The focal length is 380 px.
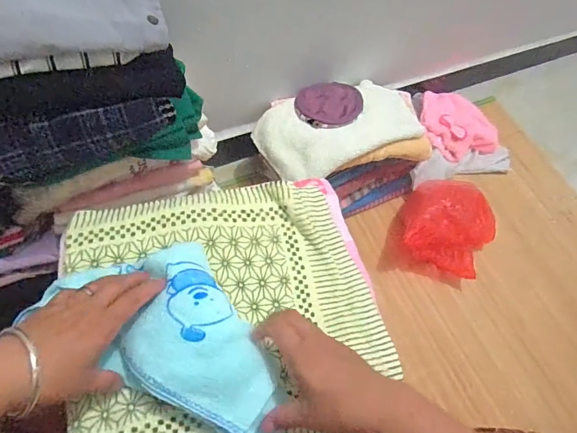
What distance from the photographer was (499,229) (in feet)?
2.93

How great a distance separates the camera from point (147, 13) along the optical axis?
430 mm

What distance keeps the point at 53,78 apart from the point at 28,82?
0.03 m

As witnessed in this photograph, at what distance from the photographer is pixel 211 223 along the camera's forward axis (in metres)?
0.49

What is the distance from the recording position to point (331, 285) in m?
0.50

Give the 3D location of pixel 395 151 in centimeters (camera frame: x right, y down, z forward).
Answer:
(21.4, -13.0, 77.1)

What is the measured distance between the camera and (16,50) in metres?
0.39

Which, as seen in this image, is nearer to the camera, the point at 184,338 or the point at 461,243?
the point at 184,338

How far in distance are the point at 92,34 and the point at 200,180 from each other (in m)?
0.30

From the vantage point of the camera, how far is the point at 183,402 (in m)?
0.36

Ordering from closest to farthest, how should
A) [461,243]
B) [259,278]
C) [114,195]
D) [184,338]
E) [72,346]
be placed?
[72,346] → [184,338] → [259,278] → [114,195] → [461,243]

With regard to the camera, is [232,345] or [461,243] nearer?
[232,345]

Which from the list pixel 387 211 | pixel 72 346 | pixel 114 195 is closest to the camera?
pixel 72 346

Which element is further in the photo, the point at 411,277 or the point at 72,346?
the point at 411,277

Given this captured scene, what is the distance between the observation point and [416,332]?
0.81 metres

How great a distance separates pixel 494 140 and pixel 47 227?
1.04 m

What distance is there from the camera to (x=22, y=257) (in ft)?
2.00

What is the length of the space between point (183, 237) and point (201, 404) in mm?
194

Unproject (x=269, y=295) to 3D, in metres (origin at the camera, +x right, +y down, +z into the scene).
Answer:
(-0.023, 0.098, 0.477)

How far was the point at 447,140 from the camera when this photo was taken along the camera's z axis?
99.1 cm

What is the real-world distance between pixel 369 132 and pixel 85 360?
602 millimetres

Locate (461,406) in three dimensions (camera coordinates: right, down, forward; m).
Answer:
(0.333, 0.365, 0.740)

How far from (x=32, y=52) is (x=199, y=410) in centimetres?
39.4
